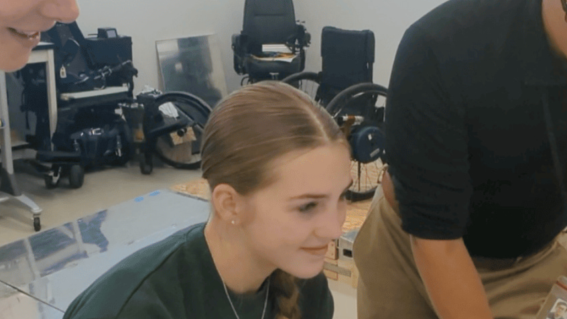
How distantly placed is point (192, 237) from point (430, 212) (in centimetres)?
37

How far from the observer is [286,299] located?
1.08 metres

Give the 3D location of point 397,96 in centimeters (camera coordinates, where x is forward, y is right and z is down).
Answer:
(117, 17, -10)

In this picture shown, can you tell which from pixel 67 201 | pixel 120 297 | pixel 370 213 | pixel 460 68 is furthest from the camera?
pixel 67 201

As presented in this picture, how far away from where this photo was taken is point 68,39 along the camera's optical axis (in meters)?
4.67

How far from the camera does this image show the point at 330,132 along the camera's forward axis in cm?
106

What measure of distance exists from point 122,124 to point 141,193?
596mm

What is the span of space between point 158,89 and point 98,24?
0.77 m

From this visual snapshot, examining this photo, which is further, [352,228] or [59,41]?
[59,41]

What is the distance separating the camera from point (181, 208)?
394cm

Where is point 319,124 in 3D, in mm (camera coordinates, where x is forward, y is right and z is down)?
(1047, 47, -48)

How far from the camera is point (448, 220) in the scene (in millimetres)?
1149

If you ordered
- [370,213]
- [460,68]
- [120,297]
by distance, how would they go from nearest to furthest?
[120,297]
[460,68]
[370,213]

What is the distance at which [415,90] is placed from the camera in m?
1.15

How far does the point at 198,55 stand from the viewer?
6.18 metres

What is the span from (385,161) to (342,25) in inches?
201

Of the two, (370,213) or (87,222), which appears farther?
(87,222)

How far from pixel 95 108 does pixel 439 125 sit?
396cm

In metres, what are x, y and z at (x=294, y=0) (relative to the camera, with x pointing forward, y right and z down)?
(6.62, 0.08, -1.40)

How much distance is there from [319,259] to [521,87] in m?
0.40

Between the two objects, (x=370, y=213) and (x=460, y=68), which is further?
(x=370, y=213)

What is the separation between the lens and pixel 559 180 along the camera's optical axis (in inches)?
48.2

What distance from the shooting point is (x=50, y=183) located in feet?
14.8
